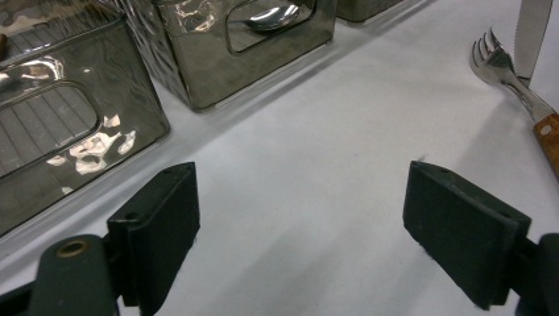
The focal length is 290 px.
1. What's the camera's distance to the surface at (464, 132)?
Around 182 mm.
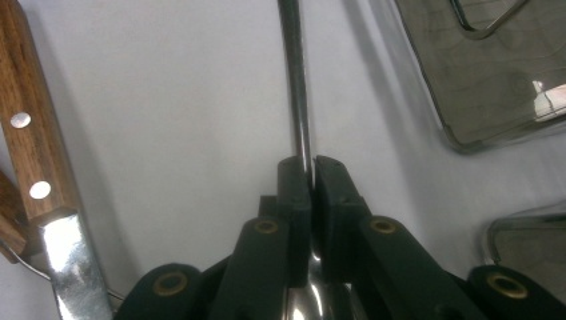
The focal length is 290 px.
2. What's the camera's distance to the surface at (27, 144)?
Around 98 mm.
